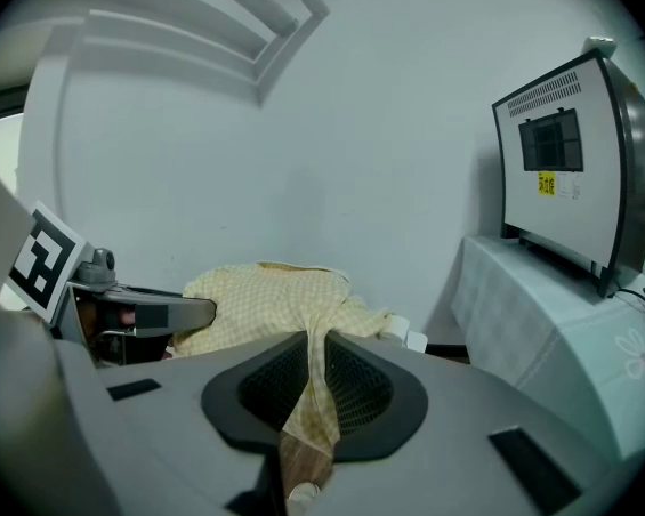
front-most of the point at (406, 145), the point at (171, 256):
the point at (171, 256)
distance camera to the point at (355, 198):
77.5 cm
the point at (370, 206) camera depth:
76.2 cm
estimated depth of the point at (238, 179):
70.2 cm
